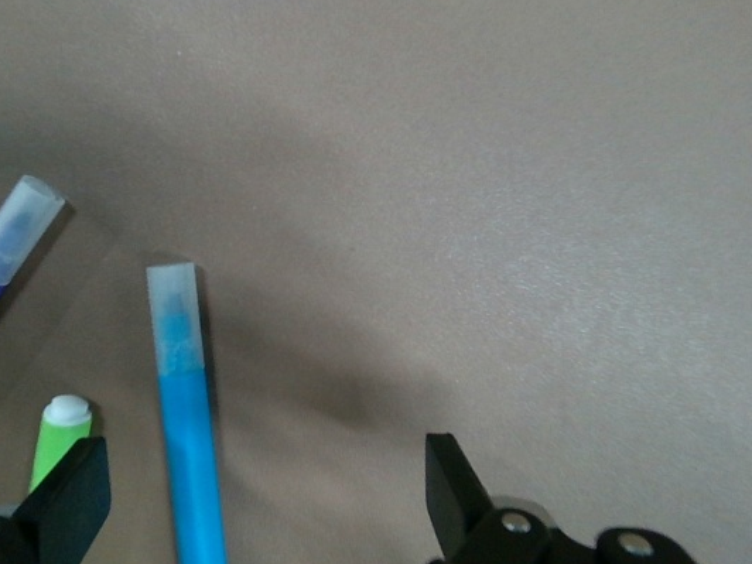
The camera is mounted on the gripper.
Query: Is the fingertip distance to the blue marker at (191, 470) shorter than 1.2 centimeters? Return a boolean.
Result: false
